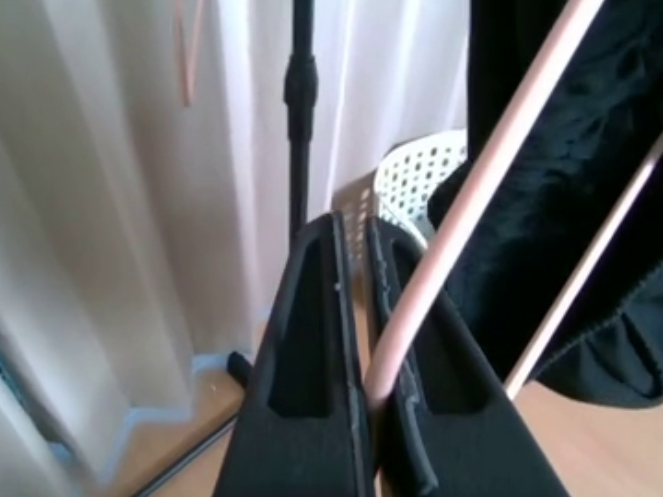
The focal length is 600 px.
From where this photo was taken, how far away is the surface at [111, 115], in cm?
I'd say 78.8 cm.
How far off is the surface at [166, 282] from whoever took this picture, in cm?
I'd estimate 105.1 cm.
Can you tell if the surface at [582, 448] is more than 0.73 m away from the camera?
yes
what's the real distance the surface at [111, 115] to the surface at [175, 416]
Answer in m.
Just about 0.721 m.
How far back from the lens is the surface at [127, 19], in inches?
The depth is 29.0 in.
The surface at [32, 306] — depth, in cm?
Its depth is about 86.0 cm.
